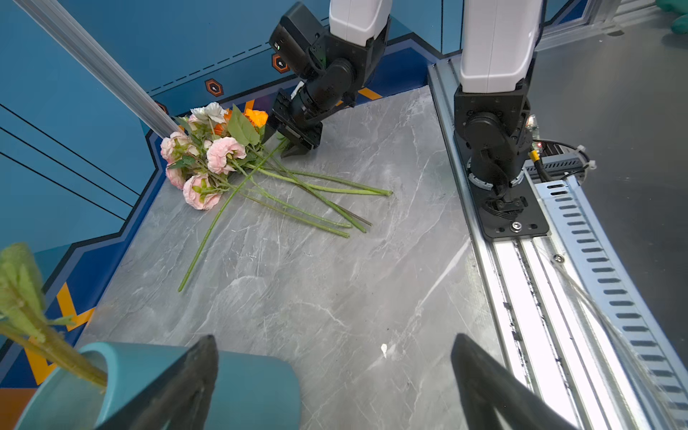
- the blue vase side relative to gripper (left/right): left
- the blue vase ahead of fingertips along the approach axis: 6 centimetres
